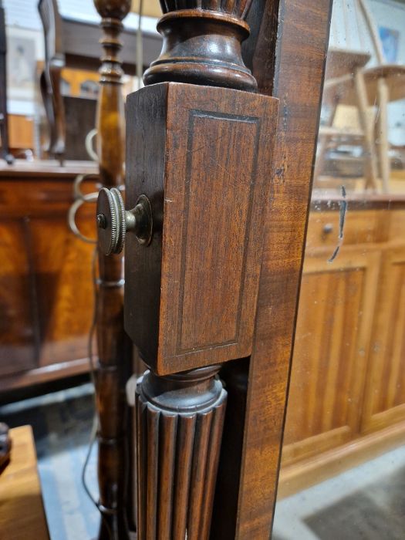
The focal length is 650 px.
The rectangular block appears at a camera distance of 13.3 inches.
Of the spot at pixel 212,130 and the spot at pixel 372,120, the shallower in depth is the spot at pixel 212,130.
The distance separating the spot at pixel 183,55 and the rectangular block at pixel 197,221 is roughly 3.4 inches.
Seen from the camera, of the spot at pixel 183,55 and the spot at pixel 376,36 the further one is the spot at pixel 376,36.
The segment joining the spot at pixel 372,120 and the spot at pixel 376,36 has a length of 2.0 inches.
